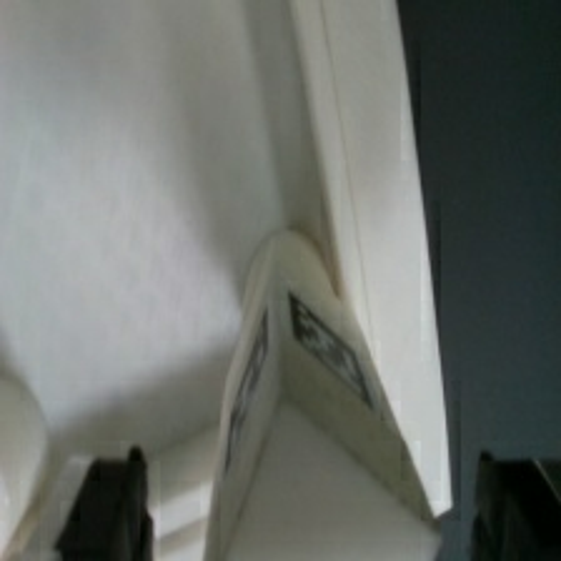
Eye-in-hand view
Operator: Point 58,214 — depth (centimetres)? Answer in a sentence.
Robot: The depth at point 58,214 is 14.6 centimetres.
Operator: How far does point 381,136 sit from point 58,214 (centimetres)? Answer in a sentence.
Robot: The straight-line distance between point 58,214 and point 381,136 is 11.6 centimetres.
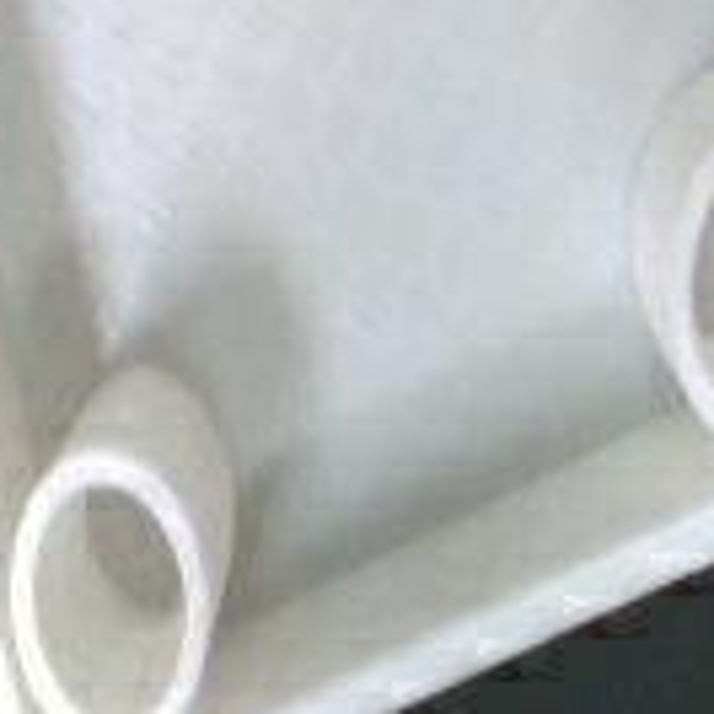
Operator: Point 61,212 — depth (centimetres)? Answer in a sentence.
Robot: The depth at point 61,212 is 16.5 centimetres.
Operator: How far does point 362,40 sit from point 383,475 (centimetres)? Answer in a sentence.
Robot: The straight-line distance between point 383,475 and point 362,40 is 4.8 centimetres.
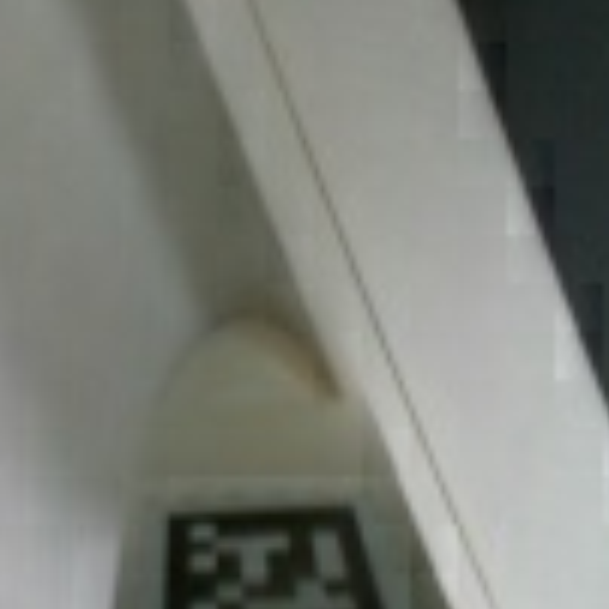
Operator: Point 147,256 — depth (centimetres)? Answer in a sentence.
Robot: The depth at point 147,256 is 14.8 centimetres.
Operator: How far does point 220,214 sit from point 575,557 (centimetres)? Answer in a sentence.
Robot: The straight-line distance between point 575,557 and point 220,214 is 5.9 centimetres.
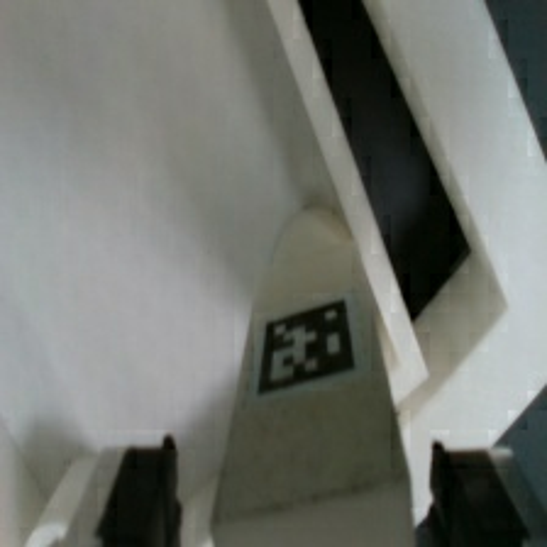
Operator: Point 145,374 — depth (centimetres)? Answer in a sentence.
Robot: The depth at point 145,374 is 16.0 centimetres.
Operator: How far does point 89,311 sit from point 145,374 (centimetres)? Answer in a sentence.
Robot: The straight-line distance between point 145,374 and point 89,311 is 2.6 centimetres.
